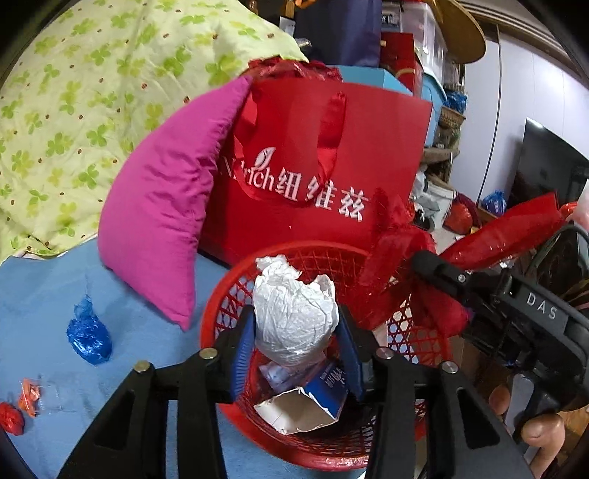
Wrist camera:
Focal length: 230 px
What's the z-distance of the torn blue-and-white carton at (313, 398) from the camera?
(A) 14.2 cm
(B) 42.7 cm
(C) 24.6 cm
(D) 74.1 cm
(A)
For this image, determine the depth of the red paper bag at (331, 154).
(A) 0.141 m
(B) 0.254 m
(B)
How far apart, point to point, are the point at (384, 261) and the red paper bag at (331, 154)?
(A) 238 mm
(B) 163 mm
(B)
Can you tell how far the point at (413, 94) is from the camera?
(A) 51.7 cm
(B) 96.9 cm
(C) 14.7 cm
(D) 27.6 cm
(A)
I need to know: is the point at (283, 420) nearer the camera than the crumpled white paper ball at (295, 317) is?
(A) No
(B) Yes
(A)
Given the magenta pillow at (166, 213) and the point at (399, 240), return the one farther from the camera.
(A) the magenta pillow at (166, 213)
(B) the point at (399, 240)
(A)
